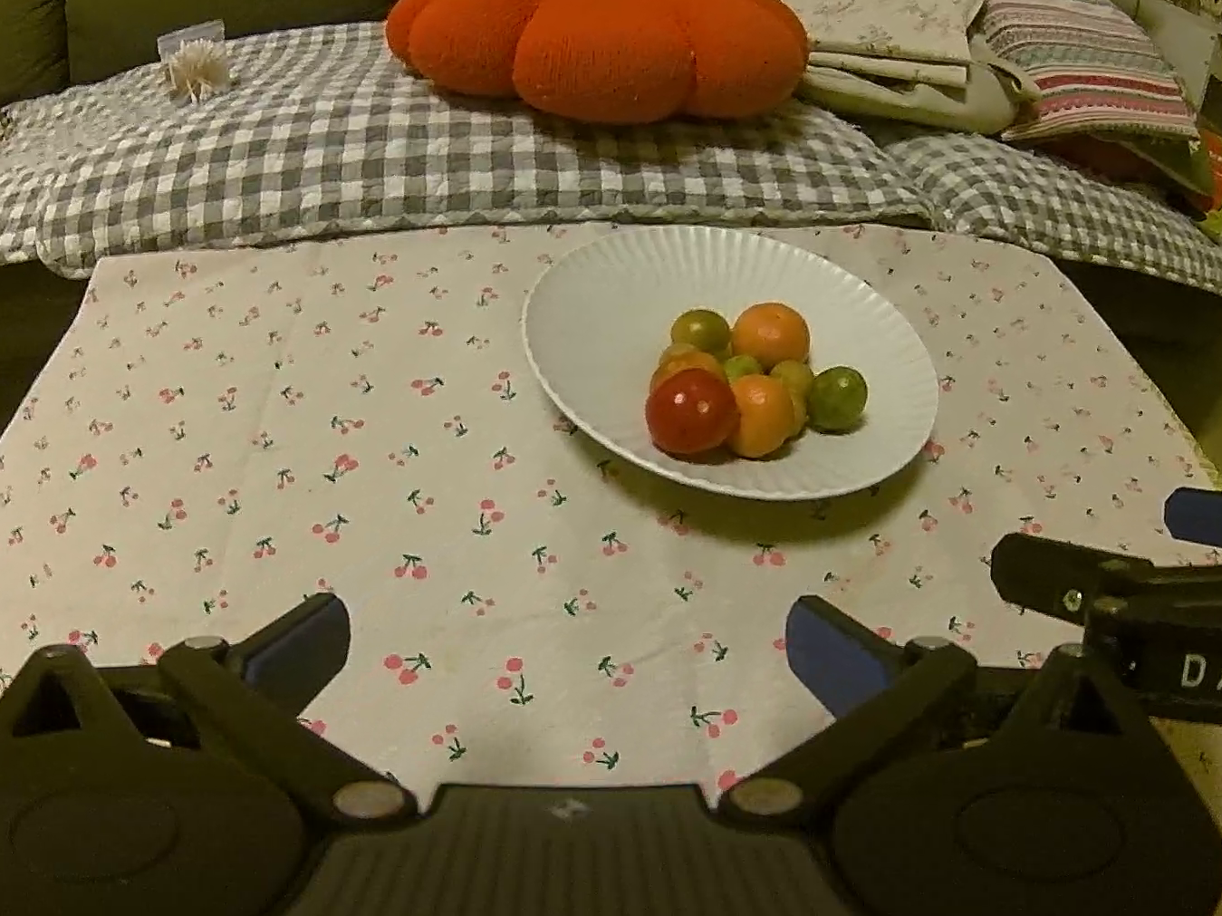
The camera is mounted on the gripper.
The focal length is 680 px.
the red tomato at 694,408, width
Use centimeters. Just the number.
3.7

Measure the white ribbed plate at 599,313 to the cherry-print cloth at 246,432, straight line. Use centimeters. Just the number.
19.5

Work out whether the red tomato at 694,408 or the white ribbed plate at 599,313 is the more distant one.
white ribbed plate

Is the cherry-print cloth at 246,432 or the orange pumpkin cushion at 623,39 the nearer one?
cherry-print cloth

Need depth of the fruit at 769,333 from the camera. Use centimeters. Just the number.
33.1

